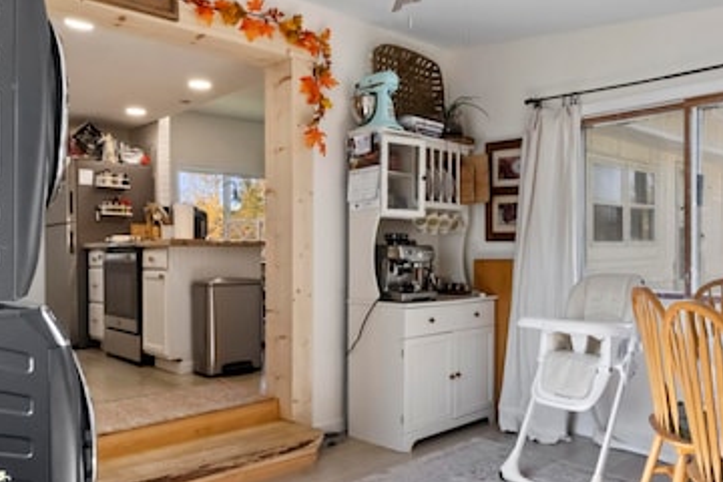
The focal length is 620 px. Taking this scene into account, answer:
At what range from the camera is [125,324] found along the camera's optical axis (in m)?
5.33

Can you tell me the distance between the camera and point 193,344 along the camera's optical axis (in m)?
4.81

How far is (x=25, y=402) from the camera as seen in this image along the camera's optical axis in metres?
1.50

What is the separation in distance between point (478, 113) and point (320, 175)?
1269mm

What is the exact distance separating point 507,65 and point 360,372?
7.22ft

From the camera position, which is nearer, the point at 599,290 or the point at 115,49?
the point at 599,290

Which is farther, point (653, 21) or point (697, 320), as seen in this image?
point (653, 21)

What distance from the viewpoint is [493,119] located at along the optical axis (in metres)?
4.12

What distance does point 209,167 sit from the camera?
6.71 meters

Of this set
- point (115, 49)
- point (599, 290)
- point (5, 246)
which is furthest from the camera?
point (115, 49)

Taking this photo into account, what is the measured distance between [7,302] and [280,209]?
2.19m

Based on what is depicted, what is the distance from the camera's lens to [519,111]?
396 cm

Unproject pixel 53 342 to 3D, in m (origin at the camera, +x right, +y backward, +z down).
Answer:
(-0.71, -1.54, 0.24)

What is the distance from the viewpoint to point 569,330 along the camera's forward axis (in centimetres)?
278

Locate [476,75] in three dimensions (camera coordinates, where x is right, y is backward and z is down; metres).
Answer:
(0.80, -4.21, -1.14)

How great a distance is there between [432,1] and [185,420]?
8.46 feet

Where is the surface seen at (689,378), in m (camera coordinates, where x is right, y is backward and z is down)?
(0.94, -1.66, 0.39)

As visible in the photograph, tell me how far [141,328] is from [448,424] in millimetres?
2703

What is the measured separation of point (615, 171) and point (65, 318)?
16.7ft

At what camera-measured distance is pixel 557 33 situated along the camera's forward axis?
12.3 feet

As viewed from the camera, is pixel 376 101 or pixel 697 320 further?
pixel 376 101

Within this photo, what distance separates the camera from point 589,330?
273cm

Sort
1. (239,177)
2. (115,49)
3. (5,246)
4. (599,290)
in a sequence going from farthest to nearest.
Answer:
(239,177), (115,49), (599,290), (5,246)
